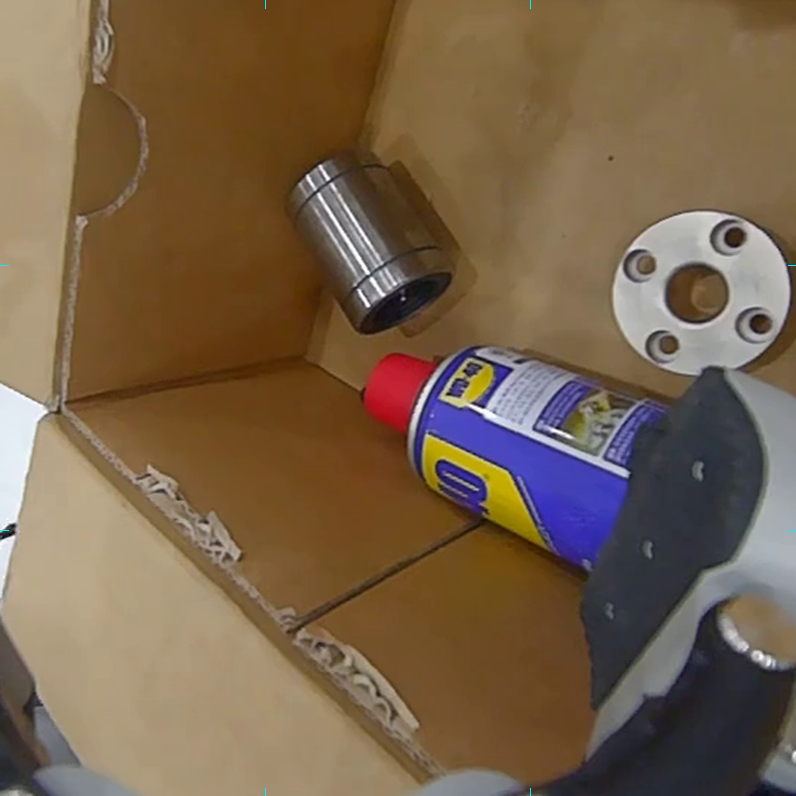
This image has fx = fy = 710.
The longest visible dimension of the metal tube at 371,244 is 8.3 centimetres.
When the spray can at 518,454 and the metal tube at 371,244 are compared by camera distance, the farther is the metal tube.
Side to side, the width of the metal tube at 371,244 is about 4.9 centimetres.
